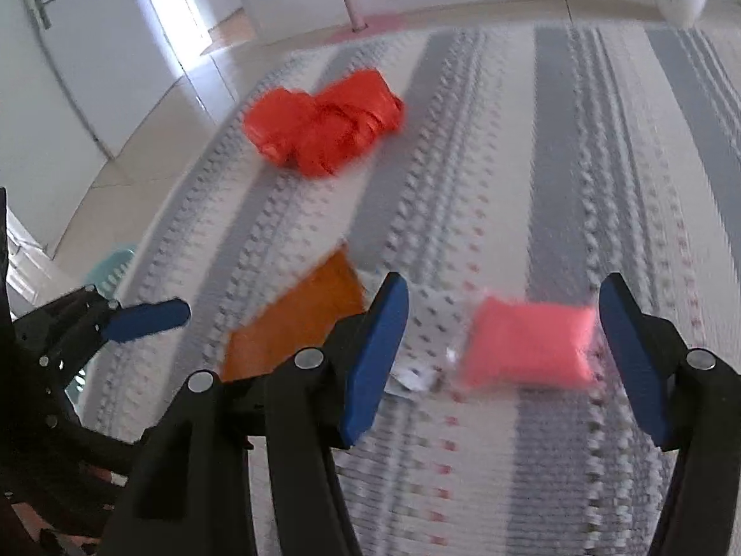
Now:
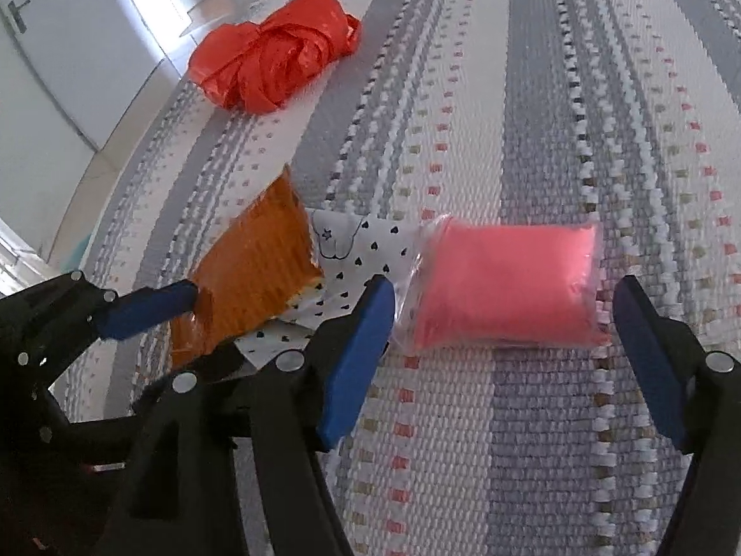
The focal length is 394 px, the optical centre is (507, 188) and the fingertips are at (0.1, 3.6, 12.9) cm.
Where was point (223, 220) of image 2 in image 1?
[285, 272]
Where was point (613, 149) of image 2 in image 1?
[613, 241]
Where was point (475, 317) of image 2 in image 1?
[509, 366]
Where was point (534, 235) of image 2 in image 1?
[552, 309]
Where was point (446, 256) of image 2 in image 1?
[485, 320]
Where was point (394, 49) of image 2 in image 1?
[435, 133]
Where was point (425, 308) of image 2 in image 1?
[472, 359]
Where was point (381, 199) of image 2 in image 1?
[431, 271]
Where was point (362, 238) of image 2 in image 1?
[417, 303]
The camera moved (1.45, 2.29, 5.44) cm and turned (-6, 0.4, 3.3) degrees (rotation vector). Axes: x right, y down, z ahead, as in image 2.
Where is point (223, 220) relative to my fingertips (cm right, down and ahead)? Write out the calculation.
Same point in image 1: (285, 272)
Lens distortion: too large to triangulate
Depth by eye ~ 18.8 cm
Right of the camera ~ -16.8 cm
Down from the camera ~ 1.9 cm
Offset = (right, down, depth) - fingertips = (-16.8, 1.9, 18.8) - (0.1, 3.6, 12.9) = (-16.9, -1.7, 5.9) cm
Between the fingers? no
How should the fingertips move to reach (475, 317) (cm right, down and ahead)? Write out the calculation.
Same point in image 1: (509, 366)
Lens distortion: small
Corrected for the turn = (509, 366) rotated by (6, -0.4, -3.3) degrees = (515, 318)
Shift in x = 515 - 475 = 40 px
Pixels from centre = 515 - 507 = 8 px
Depth = (focal length * move right - pixels from centre * move ahead) / shift = (394 * 1.45 - 8 * 5.44) / 40 = (571.3 - 43.52) / 40 = 527.78 / 40 = 13.2 cm
Right of the camera ~ -1.1 cm
Down from the camera ~ 4.5 cm
Offset = (right, down, depth) - fingertips = (-1.1, 4.5, 13.2) - (0.1, 3.6, 12.9) = (-1.2, 0.9, 0.3) cm
Between the fingers? yes
